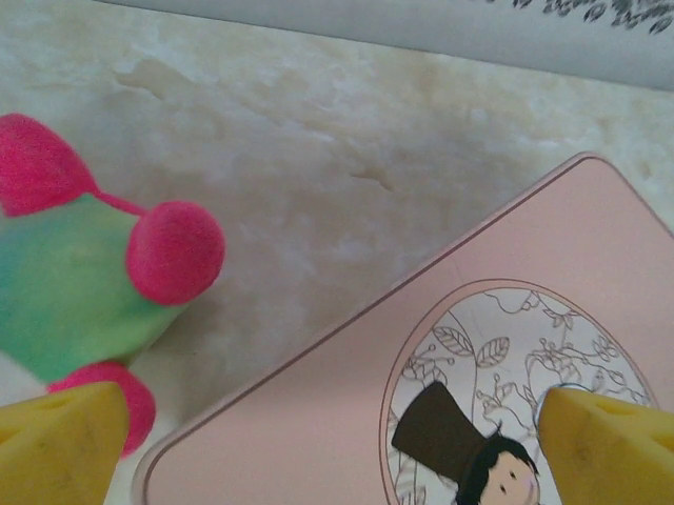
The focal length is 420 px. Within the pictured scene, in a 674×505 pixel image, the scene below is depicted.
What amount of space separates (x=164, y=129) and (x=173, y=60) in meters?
0.05

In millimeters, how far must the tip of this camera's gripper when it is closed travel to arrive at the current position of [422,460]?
67

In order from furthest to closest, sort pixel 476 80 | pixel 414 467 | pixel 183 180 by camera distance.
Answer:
pixel 476 80 → pixel 183 180 → pixel 414 467

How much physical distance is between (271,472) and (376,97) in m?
0.25

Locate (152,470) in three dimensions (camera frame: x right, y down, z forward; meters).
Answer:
(-0.054, 0.066, 0.125)

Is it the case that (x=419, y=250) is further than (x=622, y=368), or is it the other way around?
(x=419, y=250)

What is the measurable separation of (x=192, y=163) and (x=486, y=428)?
0.685 ft

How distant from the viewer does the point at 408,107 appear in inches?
11.64

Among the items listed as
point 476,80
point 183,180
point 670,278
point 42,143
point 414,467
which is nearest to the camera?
point 414,467

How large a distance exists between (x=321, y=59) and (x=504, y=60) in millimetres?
157

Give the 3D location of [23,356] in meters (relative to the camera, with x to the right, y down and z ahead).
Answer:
(-0.109, 0.036, 0.145)

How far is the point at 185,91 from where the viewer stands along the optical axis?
0.867ft

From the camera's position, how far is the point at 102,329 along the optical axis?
0.16 meters

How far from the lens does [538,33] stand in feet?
1.05

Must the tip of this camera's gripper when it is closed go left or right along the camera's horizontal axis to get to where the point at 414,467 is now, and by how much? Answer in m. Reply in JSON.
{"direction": "right", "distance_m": 0.028}

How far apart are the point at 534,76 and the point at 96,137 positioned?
1.067ft

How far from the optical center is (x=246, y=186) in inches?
9.92

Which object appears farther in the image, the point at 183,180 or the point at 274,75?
the point at 274,75

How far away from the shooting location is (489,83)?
31.9 cm

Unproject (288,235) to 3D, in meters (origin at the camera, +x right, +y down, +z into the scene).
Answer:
(-0.025, -0.012, 0.248)

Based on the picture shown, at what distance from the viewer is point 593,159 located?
20.0cm

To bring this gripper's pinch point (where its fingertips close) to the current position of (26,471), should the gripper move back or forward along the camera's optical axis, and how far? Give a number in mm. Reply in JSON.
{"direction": "back", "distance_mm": 28}

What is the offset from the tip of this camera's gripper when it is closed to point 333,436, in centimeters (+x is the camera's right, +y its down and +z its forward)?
(0.0, 2.6, 4.5)

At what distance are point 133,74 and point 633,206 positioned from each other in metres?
0.29

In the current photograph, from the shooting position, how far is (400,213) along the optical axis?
0.878 feet

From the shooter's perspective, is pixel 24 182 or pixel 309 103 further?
pixel 309 103

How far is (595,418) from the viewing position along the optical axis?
76 mm
